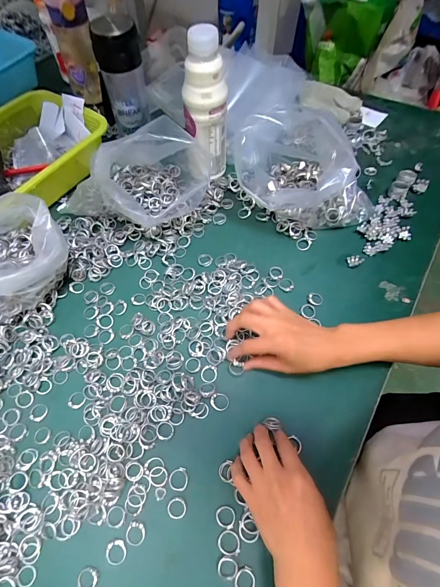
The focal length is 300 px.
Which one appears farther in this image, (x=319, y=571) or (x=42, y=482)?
(x=42, y=482)

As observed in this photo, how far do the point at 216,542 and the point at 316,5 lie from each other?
1841 millimetres

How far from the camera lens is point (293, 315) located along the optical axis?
367 mm

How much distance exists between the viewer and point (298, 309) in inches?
17.23

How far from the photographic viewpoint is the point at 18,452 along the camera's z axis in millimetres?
316

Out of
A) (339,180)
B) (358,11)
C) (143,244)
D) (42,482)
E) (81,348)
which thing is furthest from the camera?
(358,11)

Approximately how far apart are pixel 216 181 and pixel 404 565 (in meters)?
0.552

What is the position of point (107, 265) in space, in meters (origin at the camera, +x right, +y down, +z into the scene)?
(-0.174, -0.035, 0.468)

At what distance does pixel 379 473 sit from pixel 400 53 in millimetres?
1505

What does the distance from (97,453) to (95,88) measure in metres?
0.717

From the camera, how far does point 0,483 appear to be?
294 mm

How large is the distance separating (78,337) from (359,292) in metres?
0.407

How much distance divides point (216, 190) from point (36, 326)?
0.366 metres

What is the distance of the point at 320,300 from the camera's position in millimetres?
447

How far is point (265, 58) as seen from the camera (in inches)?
25.97

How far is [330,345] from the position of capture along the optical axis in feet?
1.148

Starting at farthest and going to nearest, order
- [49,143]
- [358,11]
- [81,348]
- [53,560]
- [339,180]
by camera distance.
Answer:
[358,11] > [49,143] > [339,180] > [81,348] > [53,560]

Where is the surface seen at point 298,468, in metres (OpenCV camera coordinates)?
(0.072, 0.166, 0.262)

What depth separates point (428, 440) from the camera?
230 mm

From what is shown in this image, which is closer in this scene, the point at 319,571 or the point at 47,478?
the point at 319,571

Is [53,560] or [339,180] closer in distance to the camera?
[53,560]

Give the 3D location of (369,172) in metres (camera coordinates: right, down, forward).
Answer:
(0.265, -0.205, 0.602)

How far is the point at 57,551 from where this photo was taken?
0.264 meters
